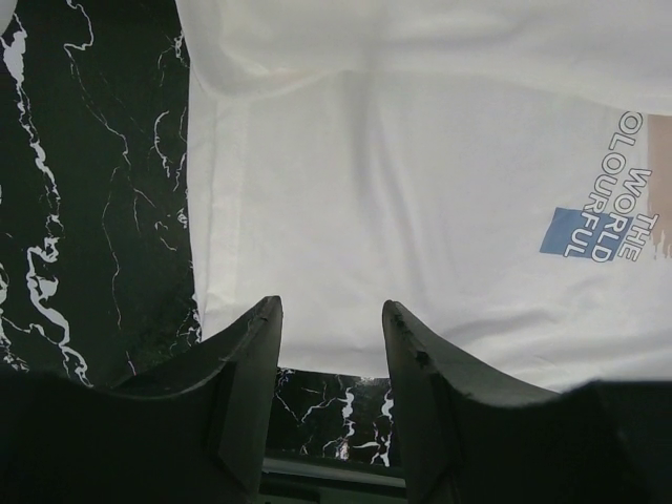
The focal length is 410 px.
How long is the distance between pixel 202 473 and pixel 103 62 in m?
0.241

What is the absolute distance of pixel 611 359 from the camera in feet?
0.998

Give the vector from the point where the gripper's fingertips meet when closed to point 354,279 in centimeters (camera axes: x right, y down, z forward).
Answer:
(1.3, -0.3, 13.2)

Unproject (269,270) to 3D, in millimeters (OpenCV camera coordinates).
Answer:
(-47, 10, 280)

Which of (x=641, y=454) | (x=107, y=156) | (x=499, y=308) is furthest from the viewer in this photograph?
(x=499, y=308)

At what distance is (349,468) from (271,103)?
1.072 ft

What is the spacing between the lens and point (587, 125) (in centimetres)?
23.0

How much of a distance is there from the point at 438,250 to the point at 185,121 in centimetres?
17.6

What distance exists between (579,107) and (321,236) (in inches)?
6.54

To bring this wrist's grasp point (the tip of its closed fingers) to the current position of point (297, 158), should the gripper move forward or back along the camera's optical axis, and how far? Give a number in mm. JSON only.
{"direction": "forward", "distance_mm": 96}

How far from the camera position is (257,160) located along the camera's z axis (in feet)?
0.809

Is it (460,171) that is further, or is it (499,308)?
(499,308)

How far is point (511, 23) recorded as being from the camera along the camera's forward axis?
0.685 ft

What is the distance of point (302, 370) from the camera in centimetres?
32.1

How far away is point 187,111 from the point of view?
0.238m

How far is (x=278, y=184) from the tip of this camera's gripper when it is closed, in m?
0.127

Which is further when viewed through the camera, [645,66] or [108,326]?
[108,326]

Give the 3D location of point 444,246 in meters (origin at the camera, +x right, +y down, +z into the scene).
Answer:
(0.070, -0.006, 0.268)

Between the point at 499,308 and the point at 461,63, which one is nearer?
the point at 461,63

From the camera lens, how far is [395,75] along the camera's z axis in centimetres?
22.3

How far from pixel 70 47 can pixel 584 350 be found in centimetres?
38.8

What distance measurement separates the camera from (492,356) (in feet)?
1.005

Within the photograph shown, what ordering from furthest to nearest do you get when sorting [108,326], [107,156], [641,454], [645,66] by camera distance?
[108,326] > [107,156] > [645,66] > [641,454]

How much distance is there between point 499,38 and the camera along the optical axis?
212 mm

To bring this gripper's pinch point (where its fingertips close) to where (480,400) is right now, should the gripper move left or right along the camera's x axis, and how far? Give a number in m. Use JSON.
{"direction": "right", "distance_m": 0.023}

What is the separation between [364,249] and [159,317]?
0.165 metres

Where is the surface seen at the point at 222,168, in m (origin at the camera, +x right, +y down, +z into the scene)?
(-0.070, -0.053, 0.249)
